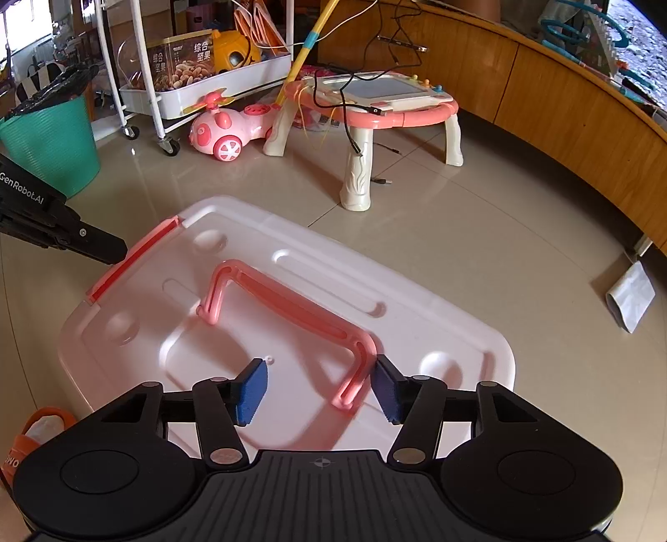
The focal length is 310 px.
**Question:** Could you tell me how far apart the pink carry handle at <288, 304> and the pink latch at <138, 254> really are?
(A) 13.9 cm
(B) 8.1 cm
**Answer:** A

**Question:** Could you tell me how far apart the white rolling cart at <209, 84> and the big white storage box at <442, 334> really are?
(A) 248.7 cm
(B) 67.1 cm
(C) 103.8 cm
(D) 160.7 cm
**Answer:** B

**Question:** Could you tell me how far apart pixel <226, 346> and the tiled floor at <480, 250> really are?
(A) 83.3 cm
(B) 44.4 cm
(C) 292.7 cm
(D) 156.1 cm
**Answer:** B

